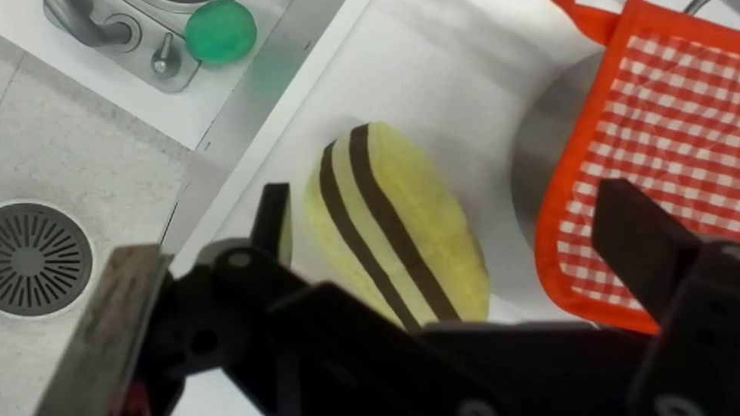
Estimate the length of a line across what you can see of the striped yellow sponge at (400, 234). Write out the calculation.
Actual span ≈ 5.1 cm
Edges: (340, 271), (457, 201)
Span in the image = √((457 - 340)² + (271 - 201)²) = 136 px
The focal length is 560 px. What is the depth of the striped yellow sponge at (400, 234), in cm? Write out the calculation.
Depth = focal length · actual span / span in the image = 560 · 5.1 / 136 = 21.0 cm
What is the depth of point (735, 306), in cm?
9.1
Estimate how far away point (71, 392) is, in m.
0.080
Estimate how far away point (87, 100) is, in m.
1.032
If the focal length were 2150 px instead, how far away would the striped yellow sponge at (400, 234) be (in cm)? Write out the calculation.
Depth = focal length · actual span / span in the image = 2150 · 5.1 / 136 = 80.6 cm
